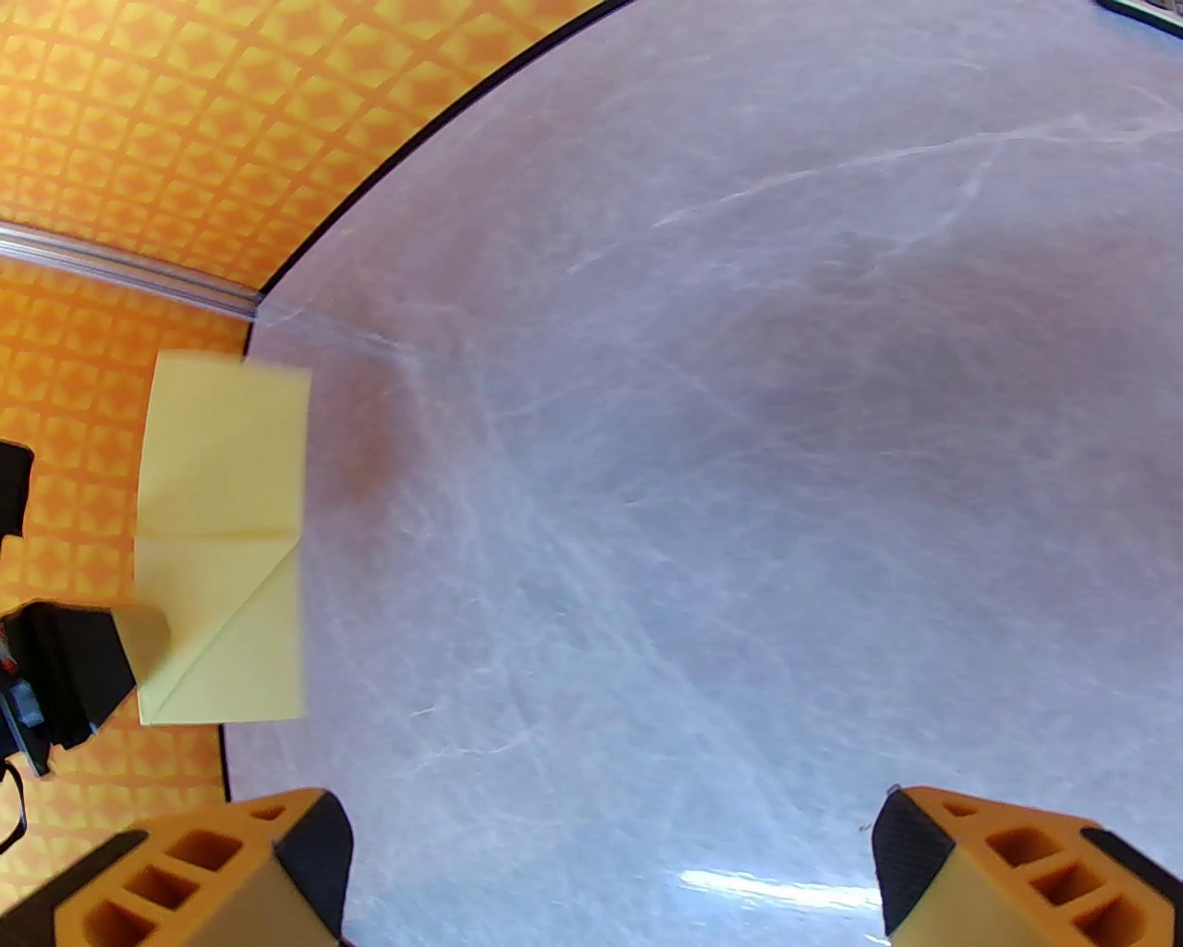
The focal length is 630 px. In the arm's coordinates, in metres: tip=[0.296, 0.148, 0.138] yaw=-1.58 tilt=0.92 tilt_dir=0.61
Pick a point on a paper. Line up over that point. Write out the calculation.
Paper: at (219, 521)
Spot straight below the gripper: (841, 716)
Error right in the picture ≈ -0.266 m
Error up in the picture ≈ 0.086 m
Picture right, in the arm's axes = (cos(yaw), sin(yaw)) = (cos(-1.58), sin(-1.58)) = (-0.009, -1.000)
Picture up, in the arm's axes = (-sin(yaw), cos(yaw)) = (1.000, -0.009)
Move = error right × picture right + error up × picture up = -0.266 × (-0.009, -1.000) + 0.086 × (1.000, -0.009) = (0.088, 0.265) m
Target = tip + move = (0.296, 0.148) + (0.088, 0.265) = (0.384, 0.413) m
Distance to move = √(0.088² + 0.265²) = 0.279 m
Already lined up (within 0.02 m)? 0.279 ≥ 0.02, so no
